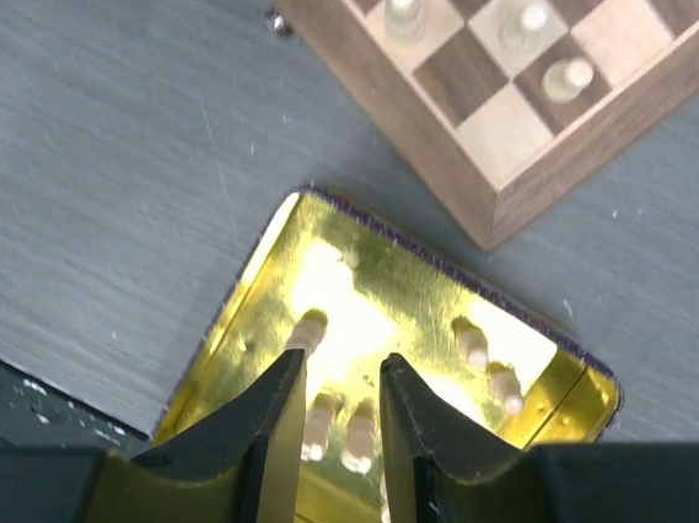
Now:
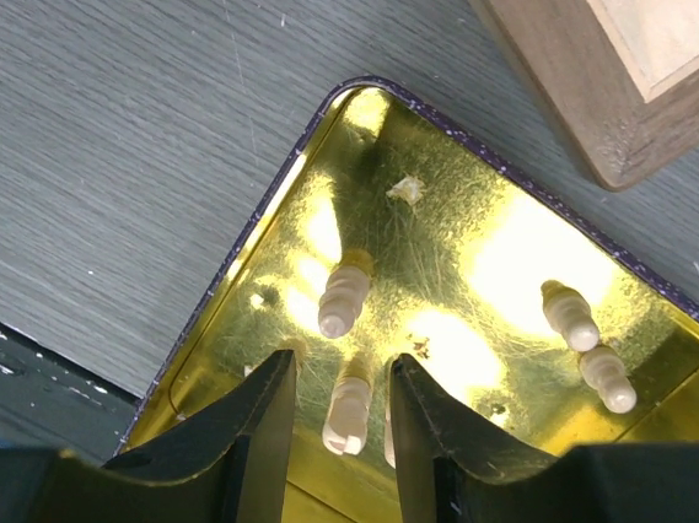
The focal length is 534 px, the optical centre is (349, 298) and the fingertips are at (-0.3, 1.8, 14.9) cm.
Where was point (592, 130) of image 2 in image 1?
[464, 212]
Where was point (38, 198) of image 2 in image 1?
[76, 281]
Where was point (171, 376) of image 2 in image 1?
[176, 412]
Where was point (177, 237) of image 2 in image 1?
[180, 304]
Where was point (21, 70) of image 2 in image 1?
[67, 191]
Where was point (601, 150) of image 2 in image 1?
[472, 225]
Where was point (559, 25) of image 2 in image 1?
[433, 148]
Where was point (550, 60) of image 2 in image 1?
[430, 169]
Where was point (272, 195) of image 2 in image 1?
[247, 269]
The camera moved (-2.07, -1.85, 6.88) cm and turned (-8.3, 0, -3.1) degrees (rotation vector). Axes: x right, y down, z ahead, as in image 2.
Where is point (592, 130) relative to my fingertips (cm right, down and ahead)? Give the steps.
Same point in image 1: (464, 212)
Lens distortion: small
Corrected for the turn = (464, 212) rotated by (8.3, 0, 3.1) degrees = (475, 137)
Parallax in x = 475 - 592 = -117 px
Pixels from centre = 475 - 349 = 126 px
Depth = (focal length * move right - pixels from centre * move ahead) / parallax = (534 * (-2.07) - 126 * 6.88) / (-117) = (-1105.38 - 866.88) / (-117) = -1972.26 / (-117) = 16.9 cm
Right of the camera = (x - centre x) * depth / focal length = (592 - 349) * 16.9 / 534 = 7.7 cm
Down from the camera = (y - centre y) * depth / focal length = (130 - 298) * 16.9 / 534 = -5.3 cm
From the fingertips = (right, down, depth) - fingertips = (7.7, -5.3, 16.9) - (-0.3, 1.8, 14.9) = (8.0, -7.1, 2.0) cm
Between the fingers? no
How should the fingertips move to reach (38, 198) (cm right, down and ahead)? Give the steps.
Same point in image 1: (76, 281)
Lens distortion: small
Corrected for the turn = (76, 281) rotated by (8.3, 0, 3.1) degrees = (75, 188)
Parallax in x = 75 - 38 = 37 px
Pixels from centre = 75 - 349 = -274 px
Depth = (focal length * move right - pixels from centre * move ahead) / parallax = (534 * (-2.07) - (-274) * 6.88) / 37 = (-1105.38 - (-1885.12)) / 37 = 779.74 / 37 = 21.1 cm
Right of the camera = (x - centre x) * depth / focal length = (38 - 349) * 21.1 / 534 = -12.3 cm
Down from the camera = (y - centre y) * depth / focal length = (198 - 298) * 21.1 / 534 = -4.0 cm
From the fingertips = (right, down, depth) - fingertips = (-12.3, -4.0, 21.1) - (-0.3, 1.8, 14.9) = (-12.0, -5.8, 6.2) cm
Between the fingers? no
